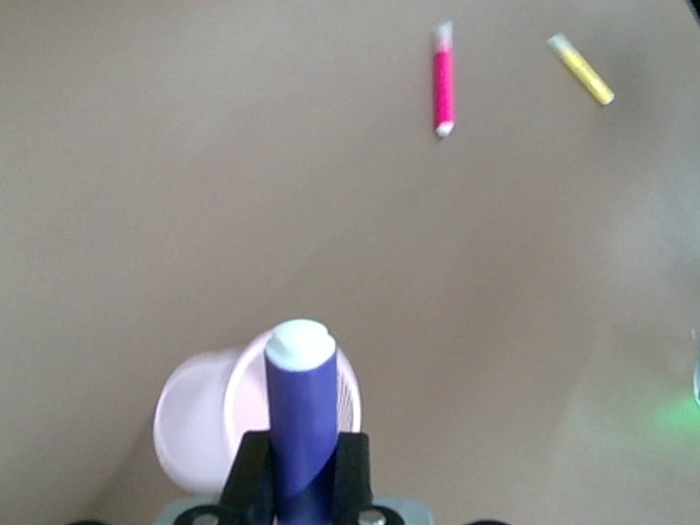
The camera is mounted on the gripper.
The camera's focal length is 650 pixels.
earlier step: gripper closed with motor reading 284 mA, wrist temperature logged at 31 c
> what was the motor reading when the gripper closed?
284 mA
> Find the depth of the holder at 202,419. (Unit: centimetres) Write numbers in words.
Thirty-eight centimetres.
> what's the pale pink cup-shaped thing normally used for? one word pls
holding
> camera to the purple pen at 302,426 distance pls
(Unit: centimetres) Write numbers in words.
Fifteen centimetres.
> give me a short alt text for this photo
A gripper holds a purple marker-like object near a pale pink cup on a brownish surface.
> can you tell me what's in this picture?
A robot gripper is gripping a purple object with a white end beside a pale cup-like container, with a pink and a yellow pen-like item lying farther off on a plain surface.
